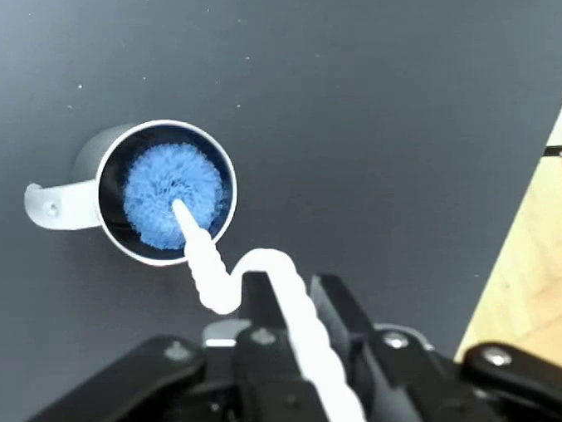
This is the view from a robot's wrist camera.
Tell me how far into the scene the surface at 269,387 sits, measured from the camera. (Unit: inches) 4.0 in.
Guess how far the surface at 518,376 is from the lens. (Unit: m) It's about 0.121 m away.
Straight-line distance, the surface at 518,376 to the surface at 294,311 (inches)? Looks like 1.9 in.
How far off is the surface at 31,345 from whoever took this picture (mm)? It's about 548 mm away.
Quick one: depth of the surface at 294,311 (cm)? 14.7 cm from the camera.
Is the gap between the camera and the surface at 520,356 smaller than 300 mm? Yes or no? yes
